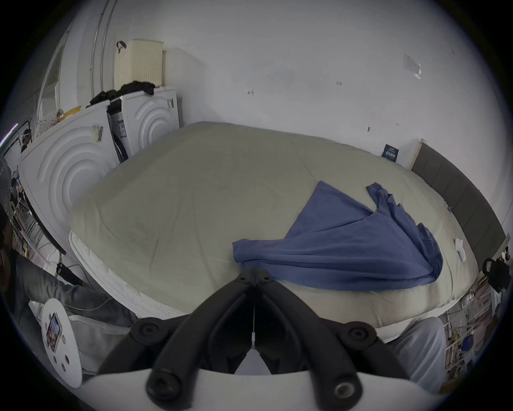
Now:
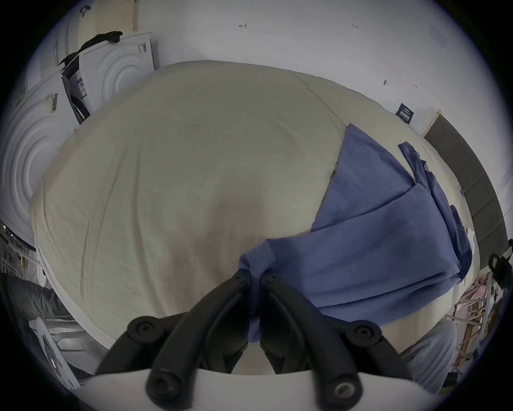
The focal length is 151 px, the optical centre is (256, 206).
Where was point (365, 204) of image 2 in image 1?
[317, 229]
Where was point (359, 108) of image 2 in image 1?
[337, 163]
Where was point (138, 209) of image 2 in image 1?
[198, 227]
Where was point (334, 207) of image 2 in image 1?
[296, 230]
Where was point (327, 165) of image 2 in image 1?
[295, 210]
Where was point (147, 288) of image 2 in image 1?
[202, 260]
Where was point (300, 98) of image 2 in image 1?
[289, 164]
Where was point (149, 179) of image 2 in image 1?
[202, 214]
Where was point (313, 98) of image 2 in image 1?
[298, 162]
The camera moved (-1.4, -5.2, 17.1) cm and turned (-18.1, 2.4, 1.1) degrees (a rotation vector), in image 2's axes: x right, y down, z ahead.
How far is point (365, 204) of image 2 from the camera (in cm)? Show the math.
In image 1: (317, 229)
Lens distortion: too large to triangulate
Depth by eye ≈ 16.4 cm
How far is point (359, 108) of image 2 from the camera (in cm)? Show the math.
In image 1: (337, 163)
Lens distortion: too large to triangulate
Depth by eye ≈ 38.4 cm
